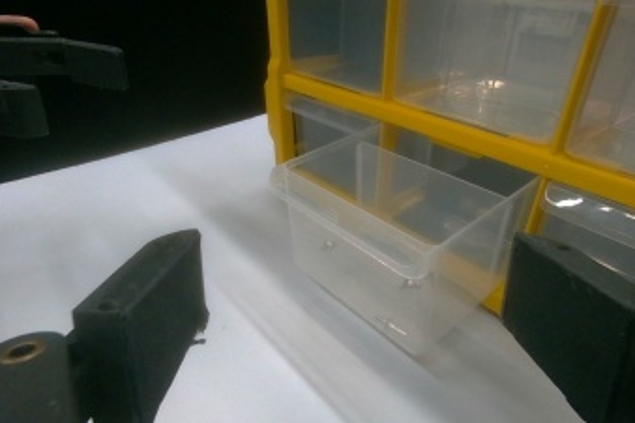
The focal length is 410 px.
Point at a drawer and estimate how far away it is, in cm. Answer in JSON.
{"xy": [398, 233], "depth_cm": 18.9}
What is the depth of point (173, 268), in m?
0.067
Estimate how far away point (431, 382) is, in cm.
24.0
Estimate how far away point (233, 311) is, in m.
0.291
